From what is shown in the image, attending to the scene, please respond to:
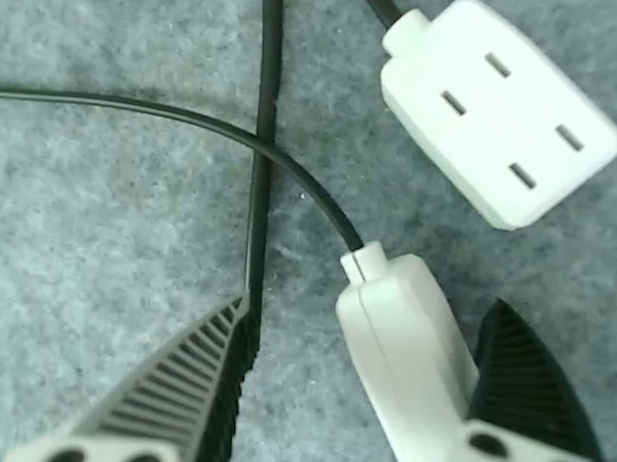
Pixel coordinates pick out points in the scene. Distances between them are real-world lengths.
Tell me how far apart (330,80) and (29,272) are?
0.368 ft

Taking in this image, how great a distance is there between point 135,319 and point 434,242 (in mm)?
94

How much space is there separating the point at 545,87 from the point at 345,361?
87mm

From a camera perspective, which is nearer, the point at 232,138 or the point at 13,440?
the point at 232,138

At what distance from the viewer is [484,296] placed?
0.124 metres

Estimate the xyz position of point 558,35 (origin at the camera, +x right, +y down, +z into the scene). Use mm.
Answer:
(63, -49, 114)

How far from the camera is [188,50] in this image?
12.9 cm

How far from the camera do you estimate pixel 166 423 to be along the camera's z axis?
7.9 centimetres

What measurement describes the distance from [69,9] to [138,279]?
0.270 ft

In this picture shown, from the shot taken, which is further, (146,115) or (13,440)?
(13,440)

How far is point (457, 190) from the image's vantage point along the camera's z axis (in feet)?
0.401

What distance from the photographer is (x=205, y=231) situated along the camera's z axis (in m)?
0.135

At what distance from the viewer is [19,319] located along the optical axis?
149 millimetres

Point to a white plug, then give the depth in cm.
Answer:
(397, 350), 10.1 cm

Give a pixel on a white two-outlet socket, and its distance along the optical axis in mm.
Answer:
[498,110], 98 mm

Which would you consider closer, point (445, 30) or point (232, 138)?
point (445, 30)

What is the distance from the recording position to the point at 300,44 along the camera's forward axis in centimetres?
12.4

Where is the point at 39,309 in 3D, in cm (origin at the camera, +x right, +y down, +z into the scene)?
(-8.7, 2.5, 14.7)

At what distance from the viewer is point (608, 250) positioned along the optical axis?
0.118 metres
